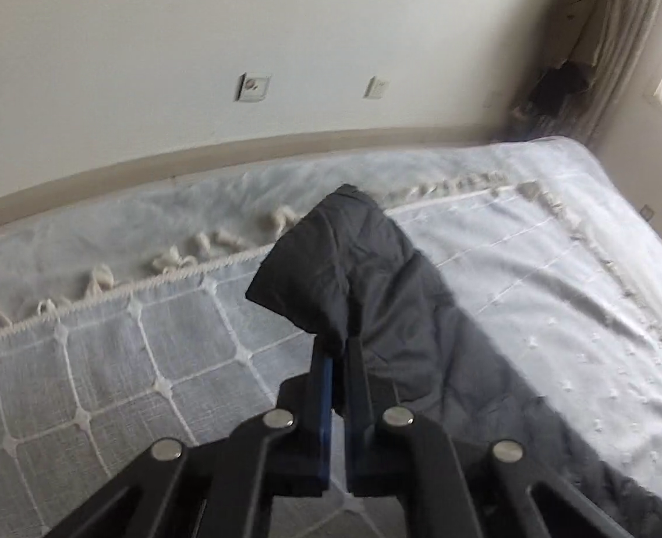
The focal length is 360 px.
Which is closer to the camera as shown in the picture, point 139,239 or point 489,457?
point 489,457

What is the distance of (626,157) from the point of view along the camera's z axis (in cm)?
140.9

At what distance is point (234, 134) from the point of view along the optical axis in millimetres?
1137

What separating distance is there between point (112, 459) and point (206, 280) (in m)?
0.172

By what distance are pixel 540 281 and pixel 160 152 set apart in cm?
109.3

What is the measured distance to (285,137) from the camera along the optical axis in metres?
1.259

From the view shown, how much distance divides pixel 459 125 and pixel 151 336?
1.908 meters

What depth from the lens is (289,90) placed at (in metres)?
1.114

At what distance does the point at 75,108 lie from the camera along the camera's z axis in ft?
2.409

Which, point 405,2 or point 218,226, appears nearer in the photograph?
point 218,226

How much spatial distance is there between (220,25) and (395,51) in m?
0.700

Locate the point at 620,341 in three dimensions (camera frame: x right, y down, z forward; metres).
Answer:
(0.458, 0.117, 0.425)

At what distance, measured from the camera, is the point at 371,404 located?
0.280ft

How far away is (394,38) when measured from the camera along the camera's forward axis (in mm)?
1139

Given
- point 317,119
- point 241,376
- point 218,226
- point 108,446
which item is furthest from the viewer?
point 317,119

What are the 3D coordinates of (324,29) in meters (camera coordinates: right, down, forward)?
(-0.024, -0.779, 0.986)

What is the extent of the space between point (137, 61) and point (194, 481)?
3.425 ft

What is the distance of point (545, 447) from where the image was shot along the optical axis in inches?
11.21

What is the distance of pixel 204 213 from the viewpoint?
1.172ft

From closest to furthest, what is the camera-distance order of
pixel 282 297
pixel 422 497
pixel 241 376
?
pixel 422 497 < pixel 282 297 < pixel 241 376

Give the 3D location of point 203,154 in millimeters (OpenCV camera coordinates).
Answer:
(-431, -384, 1119)

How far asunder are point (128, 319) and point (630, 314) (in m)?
0.739

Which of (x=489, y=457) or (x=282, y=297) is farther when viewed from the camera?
(x=282, y=297)
